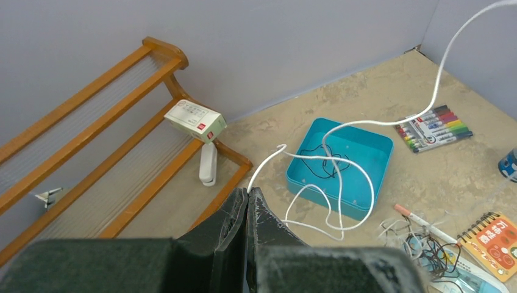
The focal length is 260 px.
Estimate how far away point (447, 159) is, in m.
0.577
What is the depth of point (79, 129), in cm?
42.7
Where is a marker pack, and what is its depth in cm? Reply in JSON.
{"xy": [436, 129], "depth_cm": 61.0}
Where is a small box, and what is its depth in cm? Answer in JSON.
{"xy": [192, 118], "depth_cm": 48.8}
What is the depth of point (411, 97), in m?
0.692
